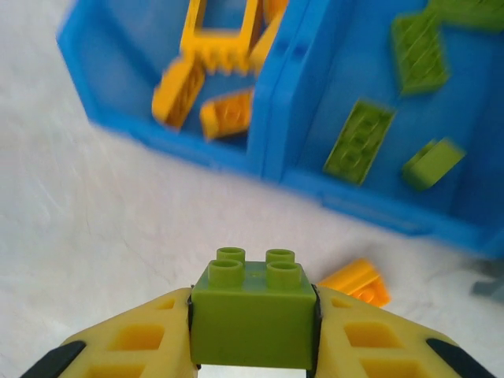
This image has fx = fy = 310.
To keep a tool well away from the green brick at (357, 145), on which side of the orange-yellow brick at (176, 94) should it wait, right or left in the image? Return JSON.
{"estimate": "left"}

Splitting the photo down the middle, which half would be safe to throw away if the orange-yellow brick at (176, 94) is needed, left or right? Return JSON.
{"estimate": "right"}

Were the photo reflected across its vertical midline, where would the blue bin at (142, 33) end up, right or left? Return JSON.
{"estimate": "right"}

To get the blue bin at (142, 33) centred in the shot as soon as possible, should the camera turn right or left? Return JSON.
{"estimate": "left"}

